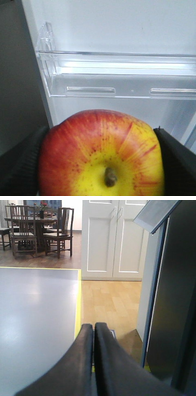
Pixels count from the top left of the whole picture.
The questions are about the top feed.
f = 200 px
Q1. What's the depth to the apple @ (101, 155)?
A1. 0.092 meters

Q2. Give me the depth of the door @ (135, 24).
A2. 0.324 meters

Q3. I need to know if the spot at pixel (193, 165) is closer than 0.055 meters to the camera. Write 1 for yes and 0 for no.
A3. 0

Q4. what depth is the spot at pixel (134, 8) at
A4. 0.306 meters

